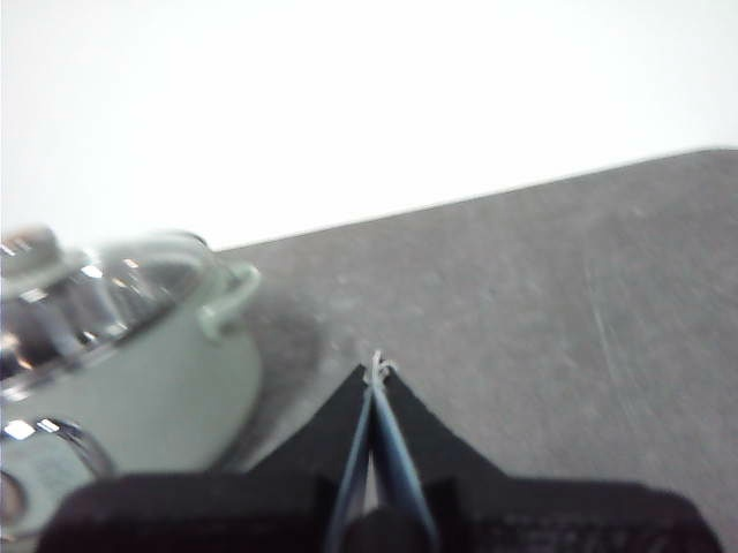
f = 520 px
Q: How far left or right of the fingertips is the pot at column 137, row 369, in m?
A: 0.149 to the left
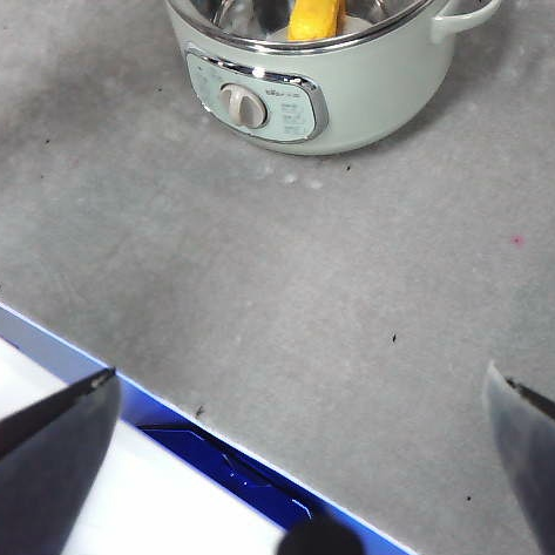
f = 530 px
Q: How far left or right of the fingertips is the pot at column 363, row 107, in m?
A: 0.040 to the right
